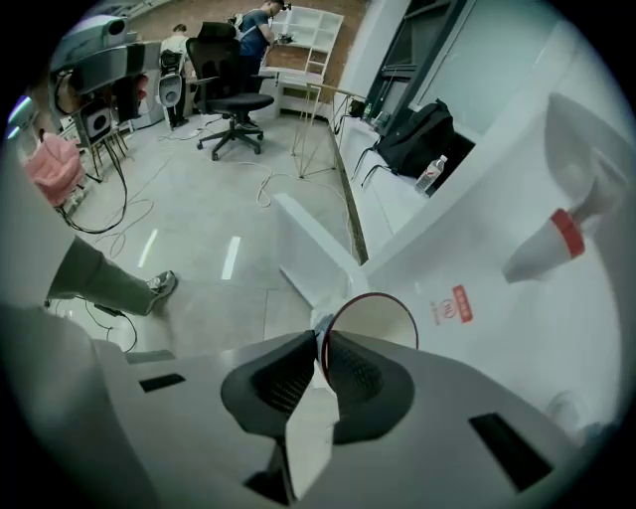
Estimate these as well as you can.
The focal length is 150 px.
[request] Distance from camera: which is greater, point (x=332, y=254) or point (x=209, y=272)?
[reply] point (x=209, y=272)
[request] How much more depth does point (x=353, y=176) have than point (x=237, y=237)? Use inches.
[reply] 14.0
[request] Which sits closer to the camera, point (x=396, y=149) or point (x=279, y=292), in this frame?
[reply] point (x=279, y=292)
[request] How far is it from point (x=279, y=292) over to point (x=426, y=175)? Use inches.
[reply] 38.6
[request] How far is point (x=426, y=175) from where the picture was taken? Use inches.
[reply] 26.4
